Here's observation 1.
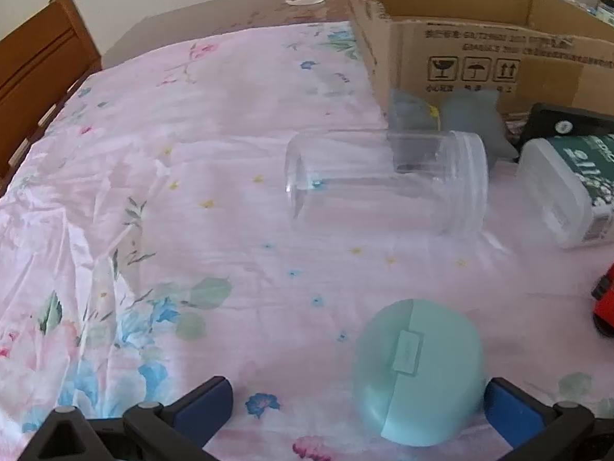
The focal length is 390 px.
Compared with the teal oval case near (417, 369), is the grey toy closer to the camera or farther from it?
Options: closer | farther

farther

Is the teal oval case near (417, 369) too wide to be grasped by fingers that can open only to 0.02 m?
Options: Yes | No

Yes

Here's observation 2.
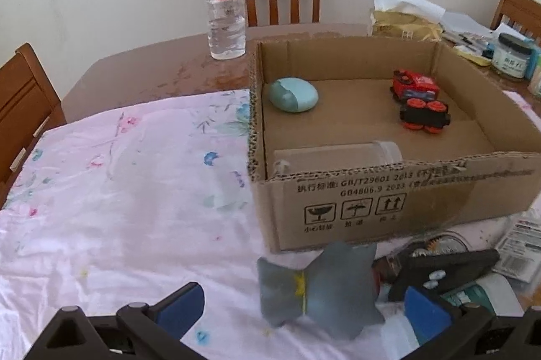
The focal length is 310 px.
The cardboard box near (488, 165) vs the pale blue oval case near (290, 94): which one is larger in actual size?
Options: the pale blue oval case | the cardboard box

the cardboard box

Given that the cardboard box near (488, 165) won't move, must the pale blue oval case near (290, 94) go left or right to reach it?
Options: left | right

right

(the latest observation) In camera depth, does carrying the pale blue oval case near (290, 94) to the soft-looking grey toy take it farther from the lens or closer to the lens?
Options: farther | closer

closer

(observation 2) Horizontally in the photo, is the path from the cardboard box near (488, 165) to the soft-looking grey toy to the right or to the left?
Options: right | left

left

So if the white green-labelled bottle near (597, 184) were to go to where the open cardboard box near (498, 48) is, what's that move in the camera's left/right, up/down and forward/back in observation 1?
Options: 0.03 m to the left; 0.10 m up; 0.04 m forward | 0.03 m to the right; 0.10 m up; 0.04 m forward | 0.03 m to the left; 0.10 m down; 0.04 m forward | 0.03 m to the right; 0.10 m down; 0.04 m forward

0.03 m to the left; 0.10 m up; 0.04 m forward

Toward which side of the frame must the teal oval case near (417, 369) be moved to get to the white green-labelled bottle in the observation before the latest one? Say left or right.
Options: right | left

right

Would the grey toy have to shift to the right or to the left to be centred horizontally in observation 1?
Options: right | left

left

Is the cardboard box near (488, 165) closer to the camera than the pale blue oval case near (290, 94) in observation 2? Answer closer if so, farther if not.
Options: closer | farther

closer

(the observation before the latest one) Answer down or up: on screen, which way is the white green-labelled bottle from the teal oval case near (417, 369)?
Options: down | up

up

